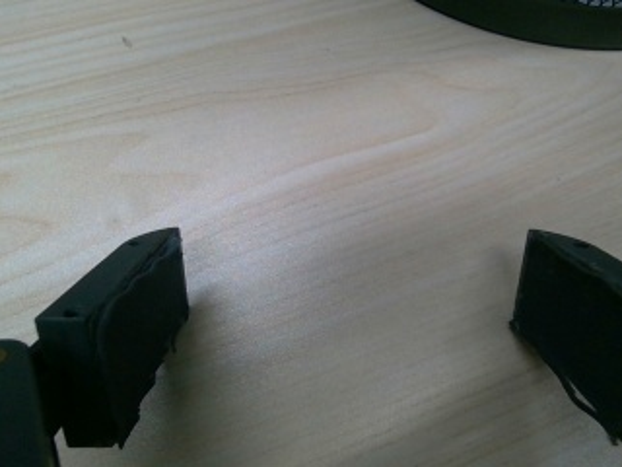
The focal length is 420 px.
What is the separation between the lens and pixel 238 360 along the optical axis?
10.2 centimetres

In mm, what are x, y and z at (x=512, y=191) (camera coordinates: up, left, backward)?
(12, -59, -123)

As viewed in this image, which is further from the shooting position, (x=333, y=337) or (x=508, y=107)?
(x=508, y=107)

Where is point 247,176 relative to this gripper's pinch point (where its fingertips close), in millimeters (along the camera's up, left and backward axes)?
(25, 30, -13)

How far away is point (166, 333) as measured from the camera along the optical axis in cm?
8.0

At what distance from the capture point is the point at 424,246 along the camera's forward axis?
0.378ft

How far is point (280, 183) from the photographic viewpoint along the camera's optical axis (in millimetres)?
125

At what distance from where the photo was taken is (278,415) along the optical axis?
3.78 inches

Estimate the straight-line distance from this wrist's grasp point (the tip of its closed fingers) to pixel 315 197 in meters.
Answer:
0.023

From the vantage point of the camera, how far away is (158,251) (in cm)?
8.0

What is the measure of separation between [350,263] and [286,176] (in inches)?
1.33

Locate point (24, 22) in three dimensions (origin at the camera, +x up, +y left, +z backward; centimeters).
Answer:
(8.0, 10.9, -16.0)

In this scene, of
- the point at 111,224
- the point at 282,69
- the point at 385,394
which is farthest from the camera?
the point at 282,69

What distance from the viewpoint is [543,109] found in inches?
5.42

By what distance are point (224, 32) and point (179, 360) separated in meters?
0.119

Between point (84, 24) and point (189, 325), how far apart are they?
0.128 m

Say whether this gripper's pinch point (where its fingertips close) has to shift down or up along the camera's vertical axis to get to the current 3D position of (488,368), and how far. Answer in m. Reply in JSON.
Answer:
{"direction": "down", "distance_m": 0.025}

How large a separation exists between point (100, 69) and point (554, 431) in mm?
174

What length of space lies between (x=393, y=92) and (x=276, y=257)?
0.071 meters

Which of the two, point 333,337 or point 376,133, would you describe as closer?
point 333,337

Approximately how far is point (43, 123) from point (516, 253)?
0.493 ft

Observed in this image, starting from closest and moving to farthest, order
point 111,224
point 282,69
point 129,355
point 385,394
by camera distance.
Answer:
point 129,355, point 385,394, point 111,224, point 282,69

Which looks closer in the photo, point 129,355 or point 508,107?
point 129,355

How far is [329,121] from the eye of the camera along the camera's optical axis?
13.6 centimetres

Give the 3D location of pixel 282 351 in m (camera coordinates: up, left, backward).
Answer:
(-0.029, 0.007, -0.102)

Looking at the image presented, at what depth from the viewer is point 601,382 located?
0.234ft

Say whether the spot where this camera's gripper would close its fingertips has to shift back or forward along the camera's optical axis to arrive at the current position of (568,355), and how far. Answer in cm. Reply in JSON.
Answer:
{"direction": "back", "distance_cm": 3.5}
